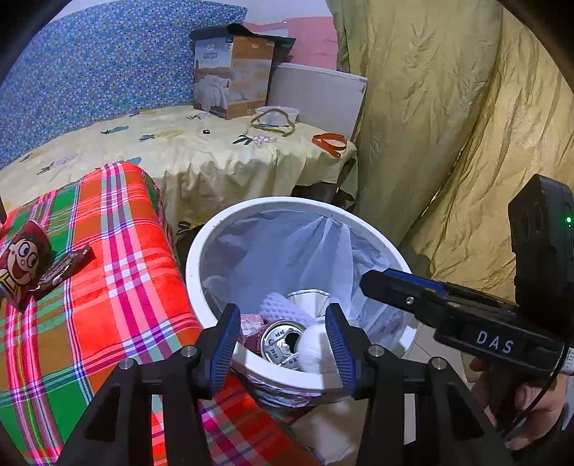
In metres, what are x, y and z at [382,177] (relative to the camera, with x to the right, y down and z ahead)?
(0.426, -0.320, 0.858)

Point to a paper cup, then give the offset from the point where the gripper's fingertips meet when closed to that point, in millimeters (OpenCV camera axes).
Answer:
(309, 299), offset (33, 31, 162)

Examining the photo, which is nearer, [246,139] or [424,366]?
[424,366]

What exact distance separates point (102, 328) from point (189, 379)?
0.401 feet

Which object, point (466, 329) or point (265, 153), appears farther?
point (265, 153)

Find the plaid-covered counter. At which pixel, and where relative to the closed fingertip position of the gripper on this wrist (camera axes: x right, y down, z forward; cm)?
(118, 287), offset (-14.1, -0.4, 1.7)

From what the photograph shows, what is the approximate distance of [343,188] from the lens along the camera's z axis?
100.4 centimetres

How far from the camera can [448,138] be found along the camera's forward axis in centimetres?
57.4

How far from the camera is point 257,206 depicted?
27.7 centimetres

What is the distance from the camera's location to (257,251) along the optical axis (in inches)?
11.90

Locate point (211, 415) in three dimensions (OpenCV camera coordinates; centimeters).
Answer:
(-4.5, 10.2, 10.3)

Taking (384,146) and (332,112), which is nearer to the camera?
(384,146)

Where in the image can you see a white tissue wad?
(316, 350)

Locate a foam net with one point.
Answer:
[283,305]

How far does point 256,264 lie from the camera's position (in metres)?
0.307

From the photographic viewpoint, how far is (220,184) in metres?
0.566

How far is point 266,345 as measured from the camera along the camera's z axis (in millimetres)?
170

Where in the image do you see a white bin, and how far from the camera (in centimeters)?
[198,288], 16.6 centimeters

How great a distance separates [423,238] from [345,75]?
87.8 cm

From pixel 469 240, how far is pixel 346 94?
2.843ft

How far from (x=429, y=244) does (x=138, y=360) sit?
1114 millimetres

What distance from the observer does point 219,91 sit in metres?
0.933

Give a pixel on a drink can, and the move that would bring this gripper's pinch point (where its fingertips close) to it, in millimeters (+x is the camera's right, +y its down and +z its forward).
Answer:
(282, 344), offset (-2, 44, 45)
